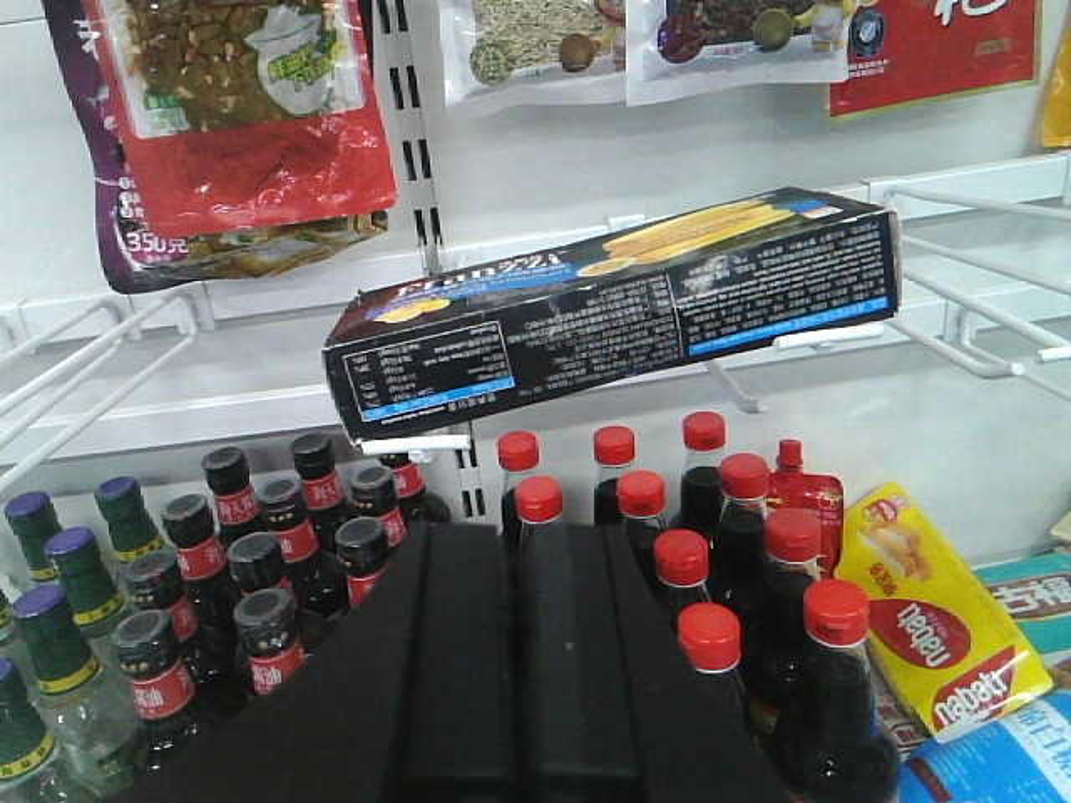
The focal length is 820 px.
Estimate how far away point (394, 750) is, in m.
0.067
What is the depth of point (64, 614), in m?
0.514
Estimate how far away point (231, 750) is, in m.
0.067
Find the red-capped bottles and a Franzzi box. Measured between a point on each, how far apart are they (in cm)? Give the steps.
Red-capped bottles: at (712, 653), depth ≈ 43.6 cm
Franzzi box: at (620, 310), depth ≈ 27.3 cm
Difference in the image plane ≈ 18.2 cm
Depth difference = 43.6 - 27.3 = 16.3 cm
Straight-line distance = √(difference in the image plane² + depth difference²) = √(18.2² + 16.3²) = 24.4 cm
